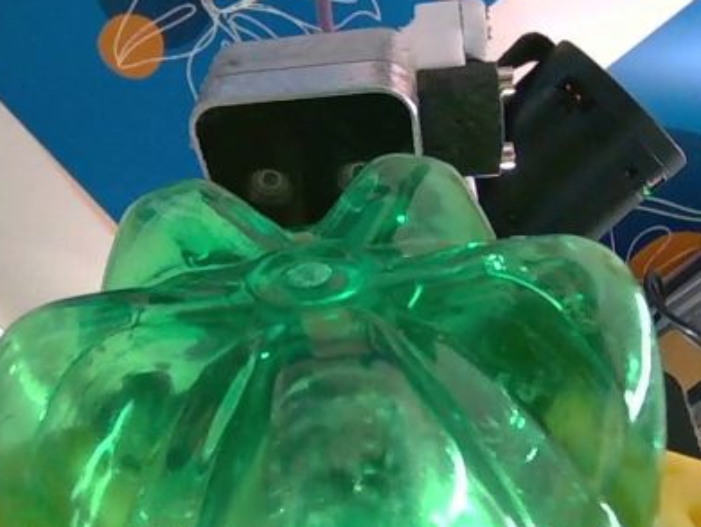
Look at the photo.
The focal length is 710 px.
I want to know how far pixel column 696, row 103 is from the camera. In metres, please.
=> 0.710 metres
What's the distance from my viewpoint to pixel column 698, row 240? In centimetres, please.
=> 76.1 centimetres
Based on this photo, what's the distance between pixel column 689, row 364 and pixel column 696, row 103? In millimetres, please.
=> 271 millimetres
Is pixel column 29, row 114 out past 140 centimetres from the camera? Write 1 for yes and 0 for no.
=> 0
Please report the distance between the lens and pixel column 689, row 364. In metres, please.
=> 0.761 metres
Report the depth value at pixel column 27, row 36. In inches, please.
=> 25.0 inches
